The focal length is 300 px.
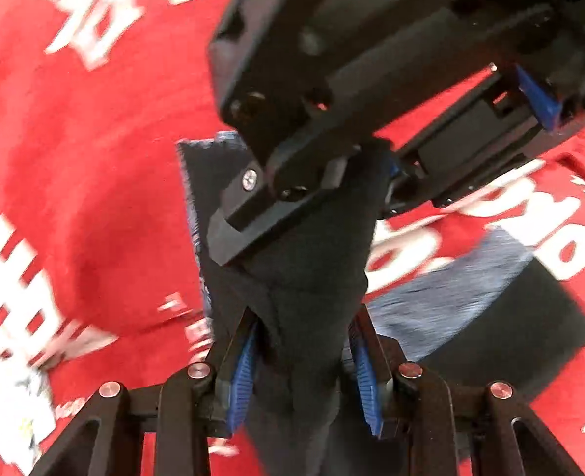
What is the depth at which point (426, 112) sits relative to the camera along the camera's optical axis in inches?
11.29

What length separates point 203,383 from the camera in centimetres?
7.6

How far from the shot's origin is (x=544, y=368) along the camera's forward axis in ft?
0.700

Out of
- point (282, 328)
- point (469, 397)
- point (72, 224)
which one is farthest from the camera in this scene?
point (72, 224)

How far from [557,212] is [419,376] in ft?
1.379

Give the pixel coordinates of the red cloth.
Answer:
(84,169)

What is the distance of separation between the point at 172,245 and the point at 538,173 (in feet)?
1.742

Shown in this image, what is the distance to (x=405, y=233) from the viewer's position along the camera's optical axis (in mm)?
371

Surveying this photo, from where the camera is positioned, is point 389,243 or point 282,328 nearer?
point 282,328

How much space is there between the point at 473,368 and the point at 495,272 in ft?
0.392

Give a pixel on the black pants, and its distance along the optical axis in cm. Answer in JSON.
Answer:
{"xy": [310, 273], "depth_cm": 9.0}

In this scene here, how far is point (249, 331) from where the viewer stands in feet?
0.323

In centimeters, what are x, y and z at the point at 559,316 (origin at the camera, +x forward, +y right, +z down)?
(23.5, 29.2, 8.8)

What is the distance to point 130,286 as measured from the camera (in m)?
0.322

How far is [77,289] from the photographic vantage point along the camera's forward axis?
0.309 m

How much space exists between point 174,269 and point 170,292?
0.126 ft

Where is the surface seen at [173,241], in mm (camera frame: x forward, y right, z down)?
(299, -122, 3)

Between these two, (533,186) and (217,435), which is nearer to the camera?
(217,435)

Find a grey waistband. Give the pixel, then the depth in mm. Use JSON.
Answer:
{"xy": [448, 287], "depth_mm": 312}

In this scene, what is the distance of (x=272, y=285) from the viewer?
0.096 meters
